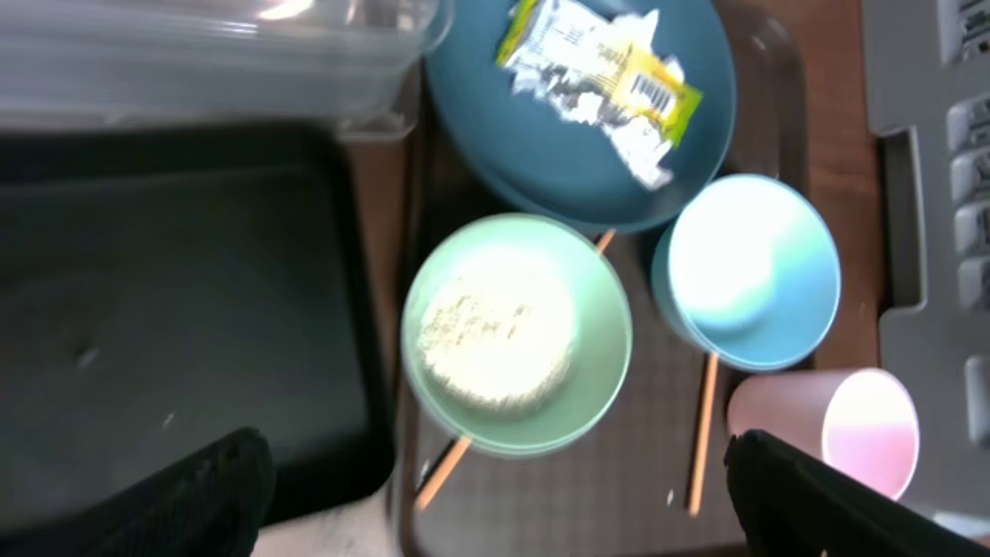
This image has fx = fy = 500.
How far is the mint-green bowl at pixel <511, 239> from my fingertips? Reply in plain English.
Right now, the mint-green bowl is 189 mm from the gripper tips.
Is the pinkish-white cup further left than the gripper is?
No.
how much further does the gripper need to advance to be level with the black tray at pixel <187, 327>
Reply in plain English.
The axial distance from the jaws to the black tray at pixel <187, 327> is 144 mm.
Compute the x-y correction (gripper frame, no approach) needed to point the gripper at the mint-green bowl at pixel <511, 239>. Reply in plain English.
The sideways and vertical offset from the gripper's axis to the mint-green bowl at pixel <511, 239> is 7 mm to the right and 29 mm down.
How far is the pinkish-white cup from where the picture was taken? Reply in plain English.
Relative to the camera, the pinkish-white cup sits at a depth of 305 mm.
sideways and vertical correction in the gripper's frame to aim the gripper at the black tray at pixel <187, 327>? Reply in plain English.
To line the gripper up with the black tray at pixel <187, 327> in its own frame, it should move 156 mm to the left and 60 mm down.
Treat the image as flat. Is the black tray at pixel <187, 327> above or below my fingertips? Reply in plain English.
In the image, the black tray at pixel <187, 327> is above the fingertips.
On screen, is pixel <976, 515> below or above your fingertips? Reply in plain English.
Pixel <976, 515> appears below the fingertips in the image.
